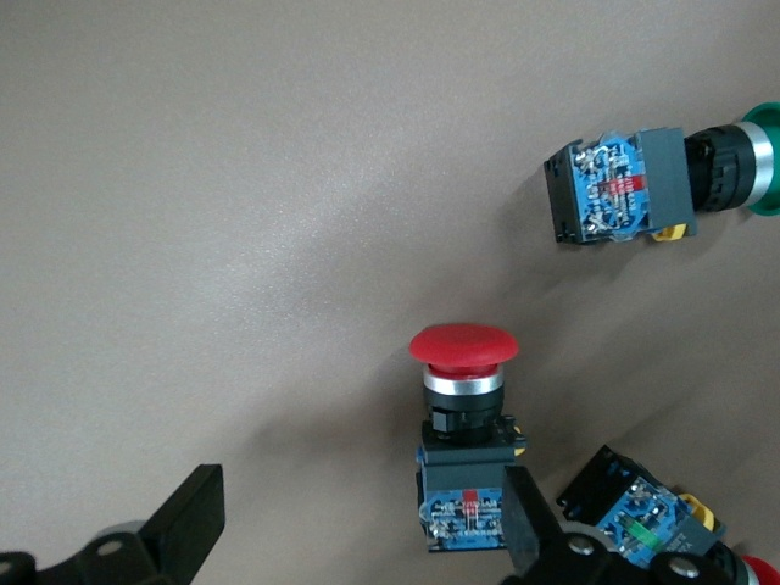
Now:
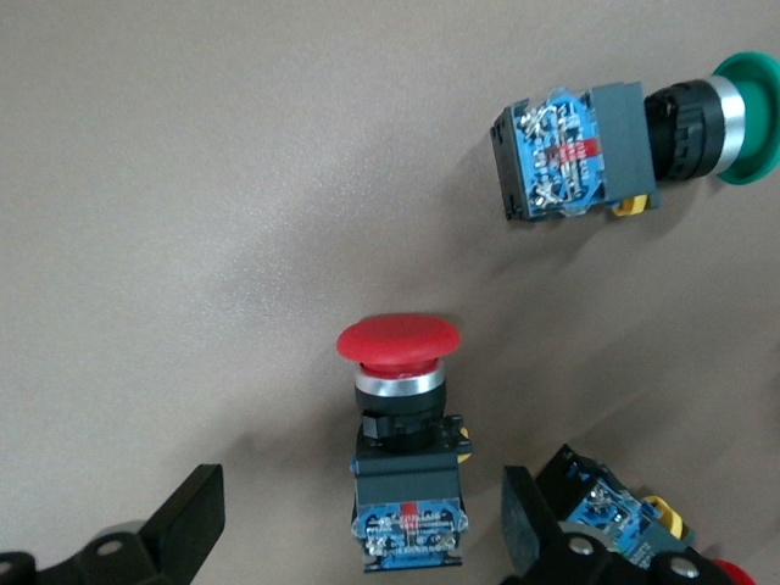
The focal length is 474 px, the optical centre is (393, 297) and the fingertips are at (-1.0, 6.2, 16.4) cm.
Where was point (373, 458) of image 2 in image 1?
[440, 450]
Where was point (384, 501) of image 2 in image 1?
[448, 488]
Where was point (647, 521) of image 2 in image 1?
[682, 514]
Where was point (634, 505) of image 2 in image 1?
[671, 499]
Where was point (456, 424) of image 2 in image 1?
[509, 423]
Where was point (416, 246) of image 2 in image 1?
[474, 264]
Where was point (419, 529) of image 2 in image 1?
[479, 514]
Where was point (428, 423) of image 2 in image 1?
[489, 420]
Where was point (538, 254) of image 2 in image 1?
[584, 273]
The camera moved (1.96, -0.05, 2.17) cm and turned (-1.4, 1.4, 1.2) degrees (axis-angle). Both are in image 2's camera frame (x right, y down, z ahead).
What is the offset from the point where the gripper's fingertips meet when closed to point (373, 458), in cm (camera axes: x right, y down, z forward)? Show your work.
In image 1: (440, 450)
Lens distortion: small
Without the rotation = (440, 450) rotated by (1.4, -1.4, -1.2) degrees = (431, 436)
Shift in x = 431 − 373 = 58 px
Pixels from centre = 431 − 393 = 38 px
Depth = (focal length × move right − pixels from centre × move ahead) / shift = (474 × 1.96 − 38 × 2.17) / 58 = (929.04 − 82.46) / 58 = 846.58 / 58 = 14.6 cm
Right of the camera = (x − centre x) × depth / focal length = (373 − 393) × 14.6 / 474 = -0.6 cm
Down from the camera = (y − centre y) × depth / focal length = (458 − 297) × 14.6 / 474 = 5.0 cm
Offset = (right, down, depth) − fingertips = (-0.6, 5.0, 14.6) − (-1.0, 6.2, 16.4) = (0.4, -1.2, -1.8) cm
Between the fingers? maybe
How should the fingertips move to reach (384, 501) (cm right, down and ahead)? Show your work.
In image 1: (448, 488)
Lens distortion: small
Without the rotation = (448, 488) rotated by (1.4, -1.4, -1.2) degrees = (440, 473)
Shift in x = 440 − 384 = 56 px
Pixels from centre = 440 − 393 = 47 px
Depth = (focal length × move right − pixels from centre × move ahead) / shift = (474 × 1.96 − 47 × 2.17) / 56 = (929.04 − 101.99) / 56 = 827.05 / 56 = 14.8 cm
Right of the camera = (x − centre x) × depth / focal length = (384 − 393) × 14.8 / 474 = -0.3 cm
Down from the camera = (y − centre y) × depth / focal length = (501 − 297) × 14.8 / 474 = 6.4 cm
Offset = (right, down, depth) − fingertips = (-0.3, 6.4, 14.8) − (-1.0, 6.2, 16.4) = (0.7, 0.2, -1.6) cm
Between the fingers? yes
